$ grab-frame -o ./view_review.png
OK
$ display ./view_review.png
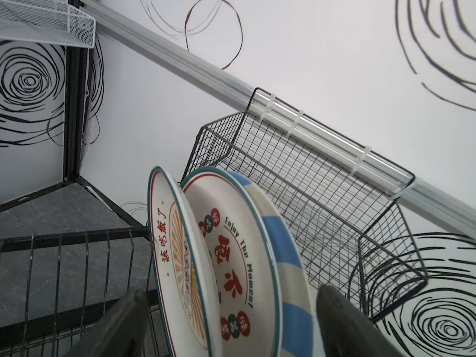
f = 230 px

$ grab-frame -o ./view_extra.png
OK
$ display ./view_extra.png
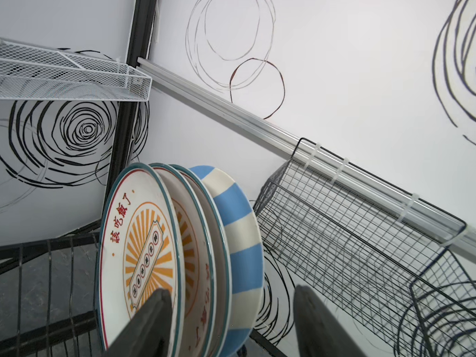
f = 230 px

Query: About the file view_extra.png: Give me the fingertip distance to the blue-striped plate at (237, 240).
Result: 129 mm, roughly.
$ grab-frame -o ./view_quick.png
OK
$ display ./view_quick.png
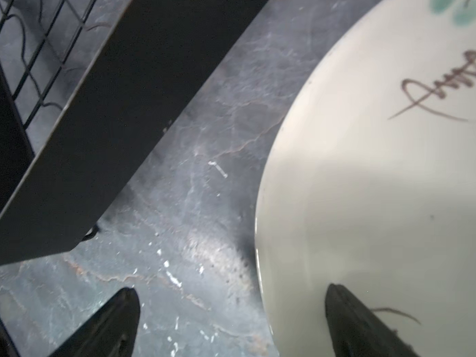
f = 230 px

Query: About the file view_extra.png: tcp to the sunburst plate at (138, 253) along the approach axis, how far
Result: 121 mm from the fingertips.
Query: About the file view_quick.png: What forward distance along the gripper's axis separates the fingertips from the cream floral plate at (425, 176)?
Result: The cream floral plate at (425, 176) is 16 mm ahead.
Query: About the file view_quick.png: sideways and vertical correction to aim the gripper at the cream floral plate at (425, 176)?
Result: Jog 77 mm to the right and 45 mm up.
